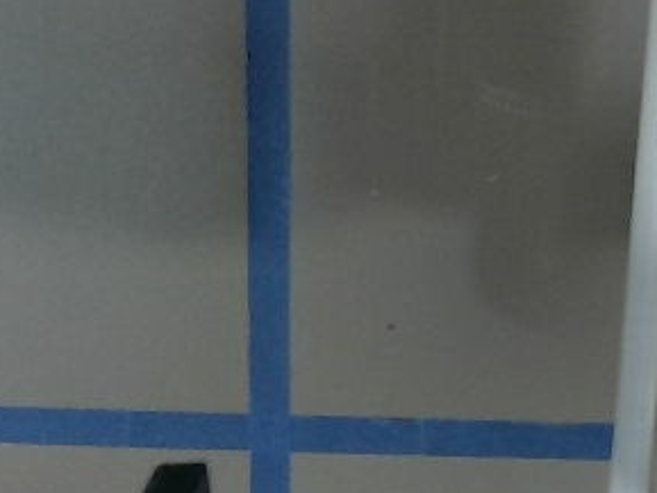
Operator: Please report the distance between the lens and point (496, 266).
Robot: Roughly 24.4 centimeters from the viewpoint.
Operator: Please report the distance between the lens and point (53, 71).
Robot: Roughly 24.2 centimeters from the viewpoint.
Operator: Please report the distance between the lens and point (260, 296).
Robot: Roughly 25.1 centimeters from the viewpoint.
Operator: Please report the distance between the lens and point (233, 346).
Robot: Roughly 25.5 centimeters from the viewpoint.
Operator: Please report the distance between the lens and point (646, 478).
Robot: Roughly 17.1 centimeters from the viewpoint.
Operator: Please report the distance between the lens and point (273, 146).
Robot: Roughly 24.2 centimeters from the viewpoint.
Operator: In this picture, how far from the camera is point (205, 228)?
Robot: Its depth is about 24.8 centimeters.
